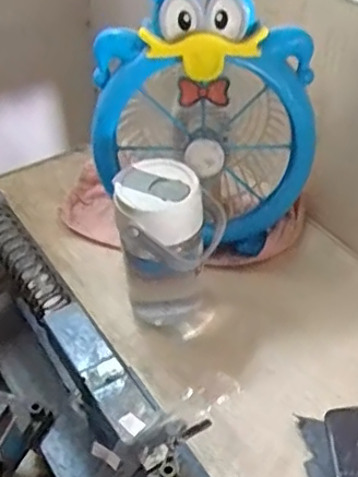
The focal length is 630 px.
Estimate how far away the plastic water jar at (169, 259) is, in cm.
62.3
